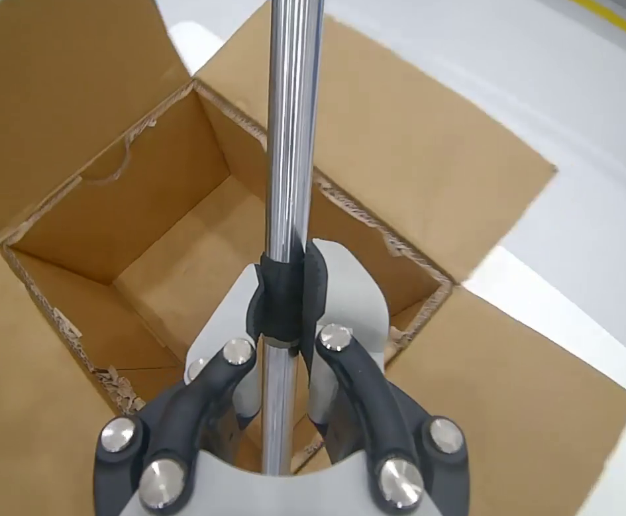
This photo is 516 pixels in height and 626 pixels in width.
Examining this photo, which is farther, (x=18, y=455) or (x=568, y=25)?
(x=568, y=25)

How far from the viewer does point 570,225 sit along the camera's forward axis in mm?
1135

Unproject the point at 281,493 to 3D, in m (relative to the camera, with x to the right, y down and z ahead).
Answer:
(-0.006, 0.045, 0.060)

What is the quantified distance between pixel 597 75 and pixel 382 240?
1789mm

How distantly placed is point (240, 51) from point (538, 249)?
1.181 meters

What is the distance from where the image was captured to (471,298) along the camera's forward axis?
0.789ft

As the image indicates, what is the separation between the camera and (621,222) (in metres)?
1.144

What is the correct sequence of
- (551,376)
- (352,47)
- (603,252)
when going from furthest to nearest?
(603,252) → (352,47) → (551,376)

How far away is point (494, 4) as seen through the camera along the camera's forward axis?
1.446 meters

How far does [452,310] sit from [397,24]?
161.0 cm

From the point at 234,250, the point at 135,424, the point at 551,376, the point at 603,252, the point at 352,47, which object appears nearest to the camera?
the point at 135,424

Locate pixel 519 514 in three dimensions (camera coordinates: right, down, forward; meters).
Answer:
(0.122, 0.152, 0.186)

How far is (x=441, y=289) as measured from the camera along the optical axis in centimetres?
24.7

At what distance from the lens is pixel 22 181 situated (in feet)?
0.807

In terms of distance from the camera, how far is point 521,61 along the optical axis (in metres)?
1.343

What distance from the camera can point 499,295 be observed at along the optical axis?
40.7 cm

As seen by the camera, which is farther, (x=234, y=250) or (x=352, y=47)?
(x=234, y=250)

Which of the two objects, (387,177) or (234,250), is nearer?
(387,177)

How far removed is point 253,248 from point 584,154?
4.743 ft

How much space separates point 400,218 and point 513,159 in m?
0.109

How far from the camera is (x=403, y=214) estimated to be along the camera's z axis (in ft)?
0.862

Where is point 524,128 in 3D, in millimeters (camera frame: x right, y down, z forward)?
(828, -499, 1244)

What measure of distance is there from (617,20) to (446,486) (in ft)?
7.715
